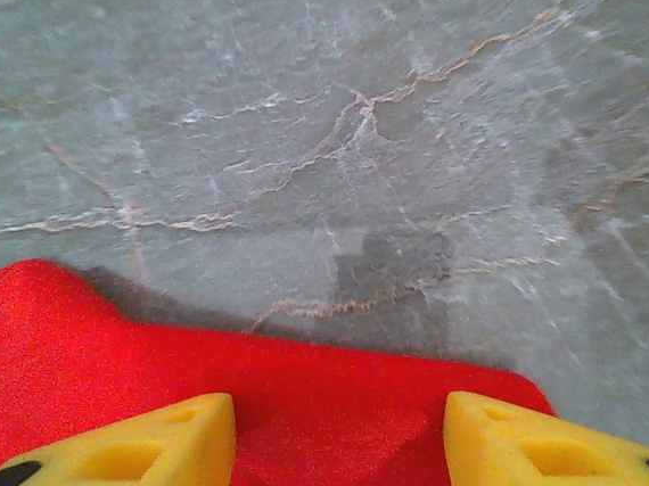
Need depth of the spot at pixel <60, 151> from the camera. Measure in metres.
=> 0.123
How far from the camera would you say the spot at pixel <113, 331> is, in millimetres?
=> 107
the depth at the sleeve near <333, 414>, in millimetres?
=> 98
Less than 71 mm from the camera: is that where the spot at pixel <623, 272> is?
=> no
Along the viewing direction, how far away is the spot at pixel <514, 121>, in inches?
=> 4.2
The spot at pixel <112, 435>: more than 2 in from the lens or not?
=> yes
